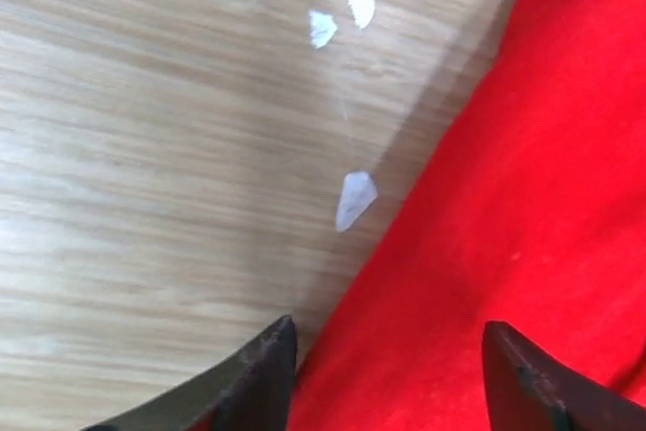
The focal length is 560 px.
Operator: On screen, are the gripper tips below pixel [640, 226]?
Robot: yes
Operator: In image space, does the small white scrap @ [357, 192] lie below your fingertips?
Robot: no
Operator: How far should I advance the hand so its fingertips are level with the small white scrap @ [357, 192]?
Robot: 1.0 inches
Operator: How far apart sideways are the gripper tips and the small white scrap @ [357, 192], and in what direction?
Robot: 0.3 inches left
